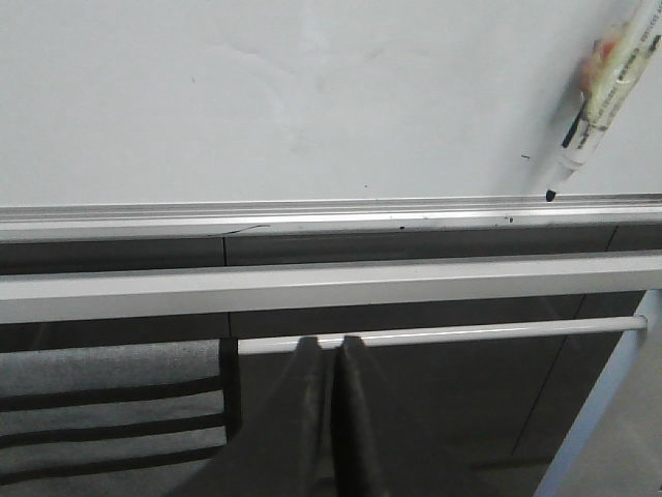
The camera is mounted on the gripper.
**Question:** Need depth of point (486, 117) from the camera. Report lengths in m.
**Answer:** About 0.257 m

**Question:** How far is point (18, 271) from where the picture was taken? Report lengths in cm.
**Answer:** About 28.1 cm

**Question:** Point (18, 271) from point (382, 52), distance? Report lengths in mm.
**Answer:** About 225 mm

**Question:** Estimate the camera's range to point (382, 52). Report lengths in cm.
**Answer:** About 23.0 cm

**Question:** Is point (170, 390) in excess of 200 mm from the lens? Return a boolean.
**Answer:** True

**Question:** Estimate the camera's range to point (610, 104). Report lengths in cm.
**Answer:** About 23.5 cm

